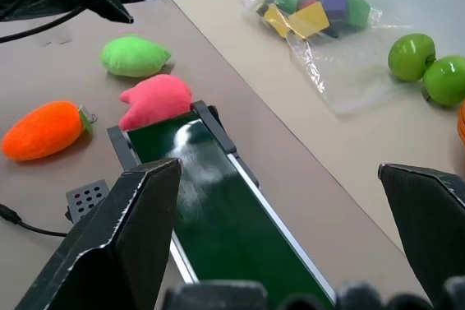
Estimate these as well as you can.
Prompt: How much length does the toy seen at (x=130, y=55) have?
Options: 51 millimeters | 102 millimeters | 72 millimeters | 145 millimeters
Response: 102 millimeters

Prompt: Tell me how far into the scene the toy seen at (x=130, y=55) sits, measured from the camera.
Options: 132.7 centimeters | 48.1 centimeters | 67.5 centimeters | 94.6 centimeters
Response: 48.1 centimeters

